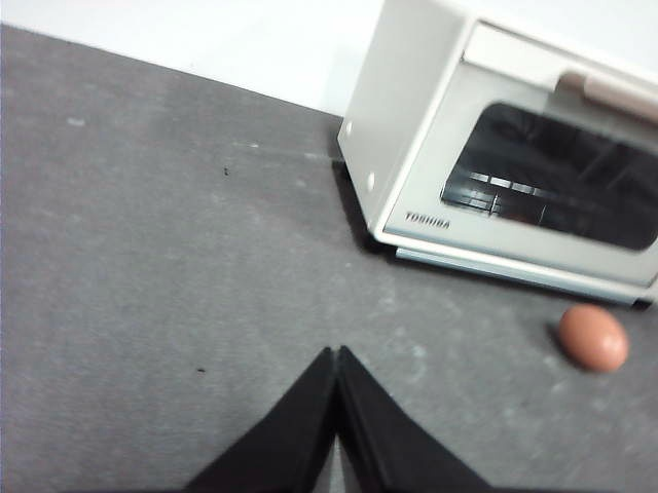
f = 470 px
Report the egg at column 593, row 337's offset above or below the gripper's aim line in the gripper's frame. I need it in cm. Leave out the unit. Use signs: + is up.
-12.9
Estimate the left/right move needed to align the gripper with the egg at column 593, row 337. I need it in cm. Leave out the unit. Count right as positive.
+20.5
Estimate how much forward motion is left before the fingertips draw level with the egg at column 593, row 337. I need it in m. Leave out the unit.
0.222
